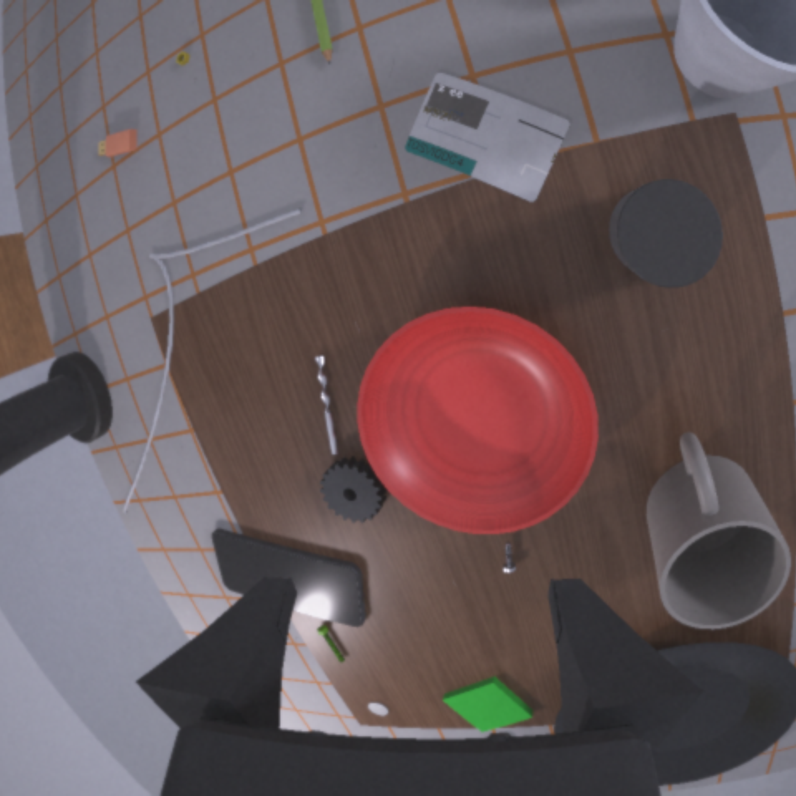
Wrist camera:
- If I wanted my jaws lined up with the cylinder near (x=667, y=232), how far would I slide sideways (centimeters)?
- 11.2 cm to the right
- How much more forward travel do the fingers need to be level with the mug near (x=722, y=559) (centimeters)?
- about 11.5 cm
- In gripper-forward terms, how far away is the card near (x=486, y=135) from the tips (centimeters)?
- about 22.4 cm
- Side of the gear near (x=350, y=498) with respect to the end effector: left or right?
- left
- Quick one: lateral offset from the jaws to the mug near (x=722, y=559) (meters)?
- 0.193 m to the right
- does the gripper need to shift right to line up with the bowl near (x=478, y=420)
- yes
